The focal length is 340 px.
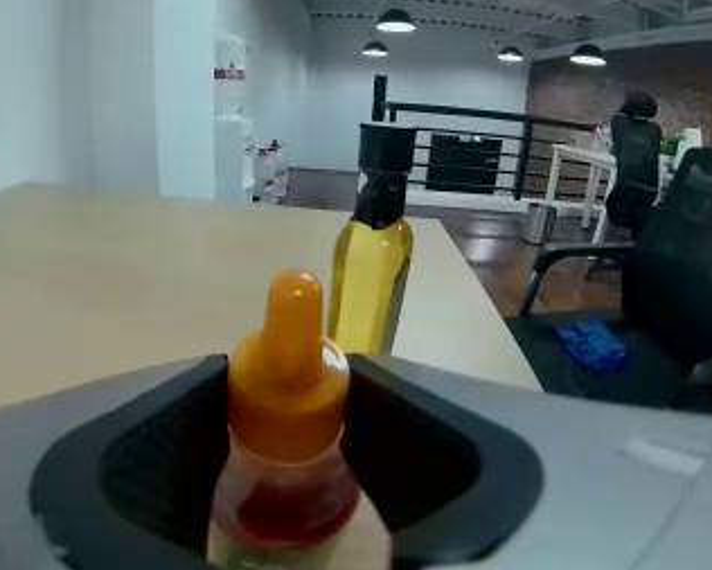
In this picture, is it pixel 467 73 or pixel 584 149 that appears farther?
pixel 467 73

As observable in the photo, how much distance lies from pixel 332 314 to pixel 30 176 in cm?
90.8

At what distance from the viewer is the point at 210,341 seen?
29.9cm

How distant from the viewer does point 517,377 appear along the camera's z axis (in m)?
0.328

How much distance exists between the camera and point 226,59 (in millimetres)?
1361

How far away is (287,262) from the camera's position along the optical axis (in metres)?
0.449

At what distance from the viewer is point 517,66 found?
4.171 metres

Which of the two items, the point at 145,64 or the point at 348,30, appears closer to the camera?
the point at 145,64

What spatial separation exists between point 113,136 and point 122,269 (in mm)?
753

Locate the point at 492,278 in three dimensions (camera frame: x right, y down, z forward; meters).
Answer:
(0.861, -0.020, 2.216)

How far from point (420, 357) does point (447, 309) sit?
0.312ft

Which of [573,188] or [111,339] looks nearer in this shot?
[111,339]

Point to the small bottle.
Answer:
(285, 467)

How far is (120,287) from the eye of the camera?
0.333 metres

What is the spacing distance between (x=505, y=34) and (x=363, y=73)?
2177mm

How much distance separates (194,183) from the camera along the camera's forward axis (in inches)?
46.07

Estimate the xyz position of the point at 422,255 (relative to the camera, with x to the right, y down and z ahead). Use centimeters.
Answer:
(10.0, -4.2, 52.5)

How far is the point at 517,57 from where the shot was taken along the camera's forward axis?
4035mm
